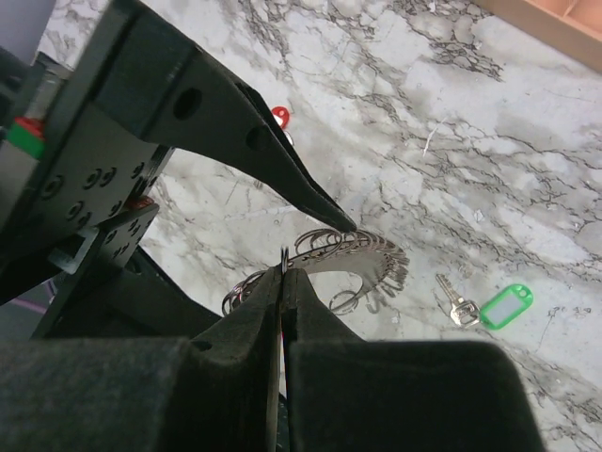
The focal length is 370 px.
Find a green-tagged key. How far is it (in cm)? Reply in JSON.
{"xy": [514, 298], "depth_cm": 31.6}
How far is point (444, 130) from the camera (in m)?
0.331
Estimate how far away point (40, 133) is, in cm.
7.4
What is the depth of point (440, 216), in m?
0.336
